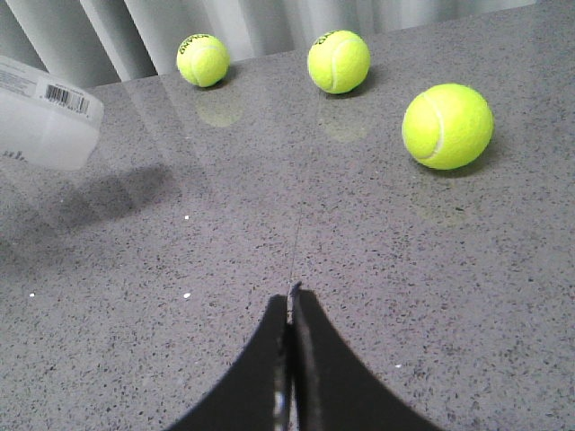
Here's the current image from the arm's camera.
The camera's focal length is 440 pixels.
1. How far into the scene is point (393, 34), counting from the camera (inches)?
23.0 in
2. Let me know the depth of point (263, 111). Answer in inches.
20.2 in
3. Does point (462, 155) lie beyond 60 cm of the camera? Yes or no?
No
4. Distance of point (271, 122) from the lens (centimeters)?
49.0 cm
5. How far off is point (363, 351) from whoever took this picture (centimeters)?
26.3 cm
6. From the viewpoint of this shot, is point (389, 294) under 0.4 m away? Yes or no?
Yes
